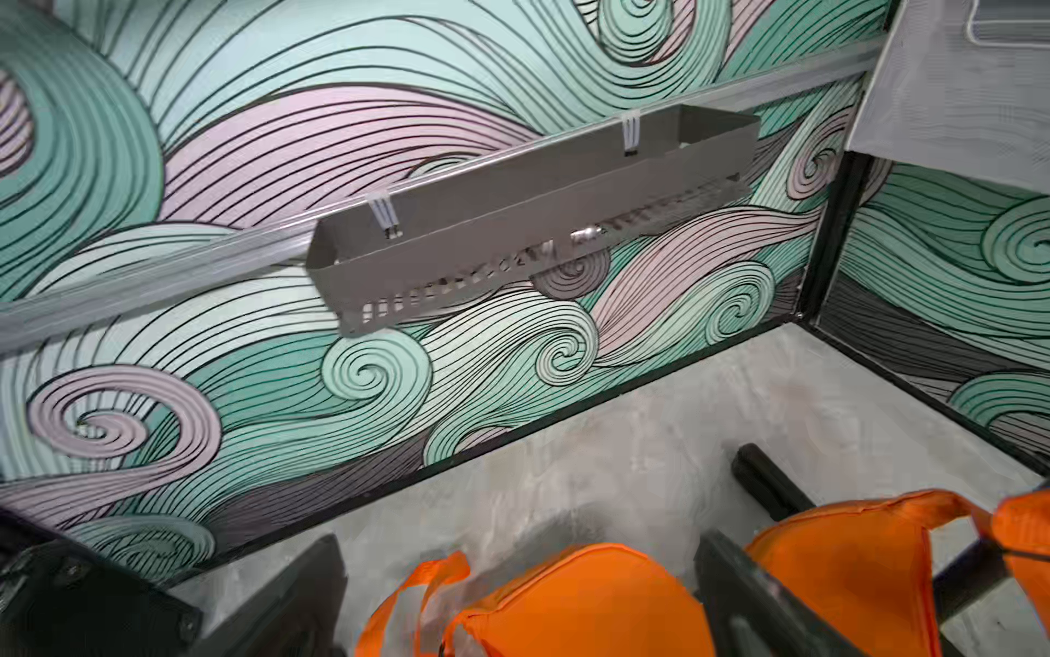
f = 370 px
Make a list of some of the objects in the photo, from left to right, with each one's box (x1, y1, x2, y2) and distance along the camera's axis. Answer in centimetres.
1. gray metal basket: [306, 105, 759, 335]; 27.3 cm
2. orange fabric bag: [355, 544, 715, 657]; 36.1 cm
3. orange fabric bag: [746, 490, 990, 657]; 28.1 cm

